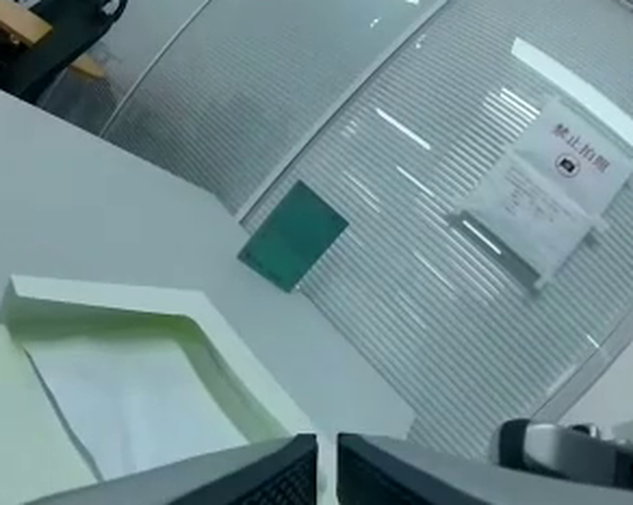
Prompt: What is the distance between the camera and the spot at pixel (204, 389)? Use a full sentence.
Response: From the look of it, the spot at pixel (204, 389) is 352 millimetres from the camera.

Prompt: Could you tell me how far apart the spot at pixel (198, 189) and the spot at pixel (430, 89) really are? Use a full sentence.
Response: The 3D distance between the spot at pixel (198, 189) and the spot at pixel (430, 89) comes to 864 millimetres.

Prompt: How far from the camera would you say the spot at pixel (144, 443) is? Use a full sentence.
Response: The camera's distance to the spot at pixel (144, 443) comes out to 242 millimetres.

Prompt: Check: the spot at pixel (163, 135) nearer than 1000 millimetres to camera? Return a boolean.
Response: false

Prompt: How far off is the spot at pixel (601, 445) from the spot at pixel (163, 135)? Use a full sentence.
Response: Taking depth into account, the spot at pixel (163, 135) and the spot at pixel (601, 445) are 1728 millimetres apart.

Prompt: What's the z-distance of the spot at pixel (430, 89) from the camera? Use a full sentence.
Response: From where the picture was taken, the spot at pixel (430, 89) is about 991 millimetres away.

